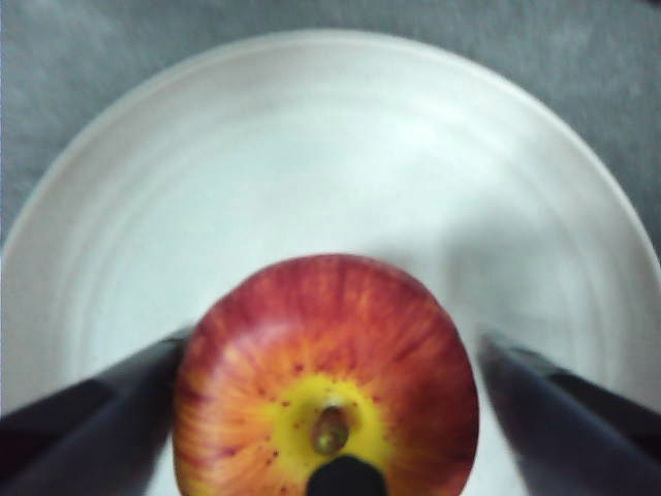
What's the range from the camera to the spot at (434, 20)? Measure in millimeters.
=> About 178 millimeters from the camera.
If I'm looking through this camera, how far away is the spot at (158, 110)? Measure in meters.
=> Roughly 0.180 meters.
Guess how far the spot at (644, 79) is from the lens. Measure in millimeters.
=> Maybe 165 millimeters.
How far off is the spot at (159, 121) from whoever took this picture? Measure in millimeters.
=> 180 millimeters from the camera.
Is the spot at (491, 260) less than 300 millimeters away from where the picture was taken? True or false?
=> True
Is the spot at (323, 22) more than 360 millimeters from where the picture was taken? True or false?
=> False
